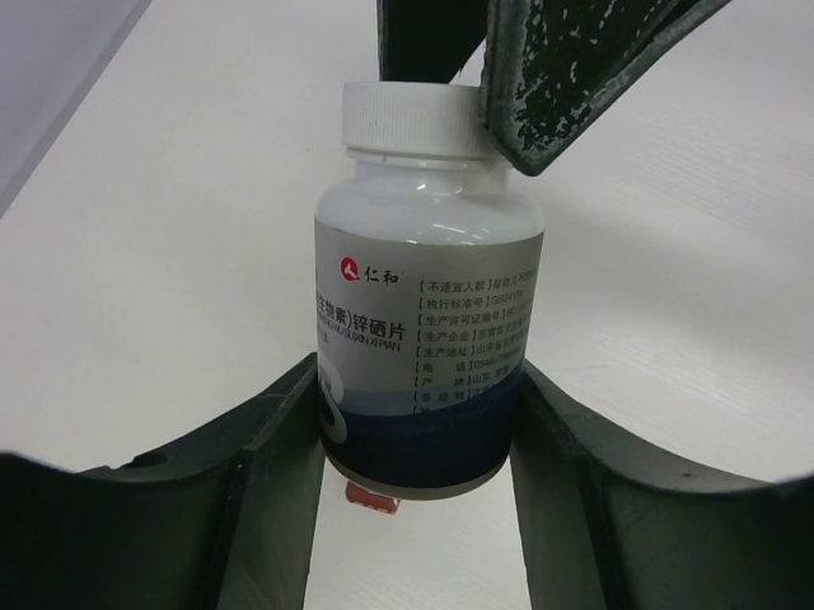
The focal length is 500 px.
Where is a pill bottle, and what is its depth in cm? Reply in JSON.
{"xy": [426, 254], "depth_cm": 8.6}
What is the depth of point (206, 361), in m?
0.412
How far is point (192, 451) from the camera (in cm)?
7.8
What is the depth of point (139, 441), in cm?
40.6
